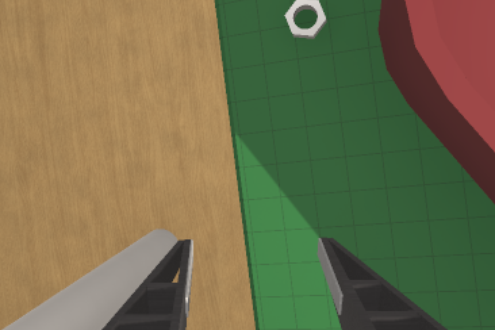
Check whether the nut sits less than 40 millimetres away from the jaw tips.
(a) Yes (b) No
b
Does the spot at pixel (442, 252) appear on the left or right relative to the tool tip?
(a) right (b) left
a
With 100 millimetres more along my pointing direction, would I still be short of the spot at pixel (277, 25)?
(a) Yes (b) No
b
